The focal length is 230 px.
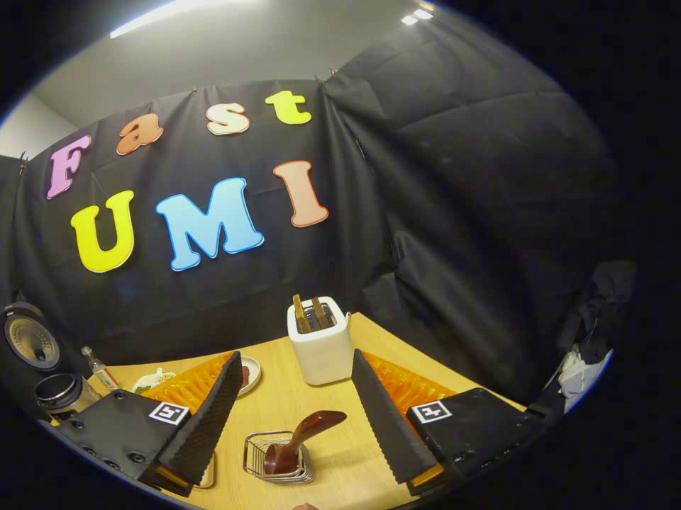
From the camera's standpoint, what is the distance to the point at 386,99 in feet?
2.504

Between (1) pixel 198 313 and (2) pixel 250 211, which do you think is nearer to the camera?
(1) pixel 198 313

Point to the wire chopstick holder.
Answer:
[277,460]

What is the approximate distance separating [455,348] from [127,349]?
1312 millimetres

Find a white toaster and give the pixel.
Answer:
[322,343]

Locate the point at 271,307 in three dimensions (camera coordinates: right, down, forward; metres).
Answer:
(-0.265, 0.237, 0.847)

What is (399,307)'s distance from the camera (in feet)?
3.164

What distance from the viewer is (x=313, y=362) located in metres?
0.426

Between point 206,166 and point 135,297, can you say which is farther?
point 206,166

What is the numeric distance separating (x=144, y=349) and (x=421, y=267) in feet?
3.880

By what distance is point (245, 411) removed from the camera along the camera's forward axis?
35.6 centimetres

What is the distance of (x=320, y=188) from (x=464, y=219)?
614 mm

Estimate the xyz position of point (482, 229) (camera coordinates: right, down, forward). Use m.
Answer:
(0.493, -0.098, 0.665)

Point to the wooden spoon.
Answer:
[306, 435]

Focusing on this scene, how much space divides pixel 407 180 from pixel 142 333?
49.39 inches

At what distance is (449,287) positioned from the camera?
2.636 feet

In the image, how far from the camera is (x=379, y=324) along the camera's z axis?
3.172ft

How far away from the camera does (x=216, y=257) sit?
2.474 feet

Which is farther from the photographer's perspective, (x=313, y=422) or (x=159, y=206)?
(x=159, y=206)

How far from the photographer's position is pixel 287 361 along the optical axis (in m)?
0.564
